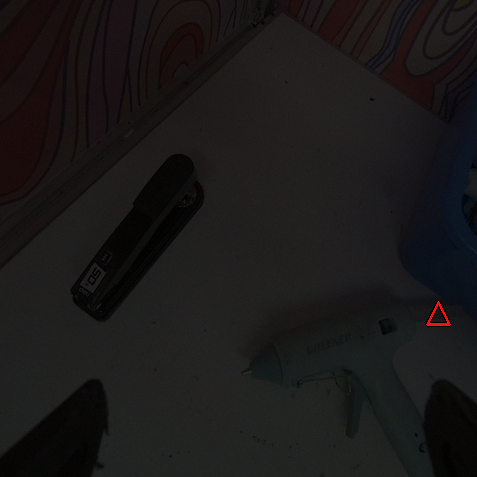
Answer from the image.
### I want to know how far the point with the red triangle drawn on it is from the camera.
0.368 m.

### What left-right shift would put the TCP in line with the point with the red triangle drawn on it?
Right by 0.192 m.

